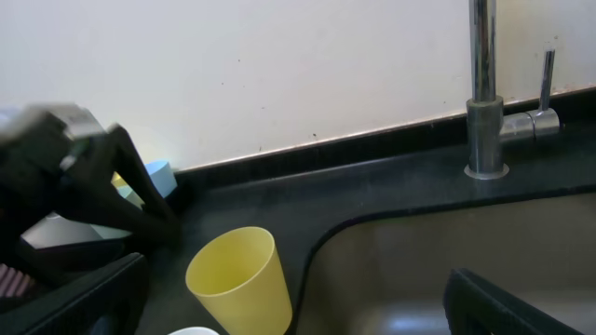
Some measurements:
Query: Compared with the faucet, is the yellow cup on the right or the left in the picture?
Result: left
Query: If someone slid the yellow cup over to the faucet, would it travel up or down in the frame?
Result: up
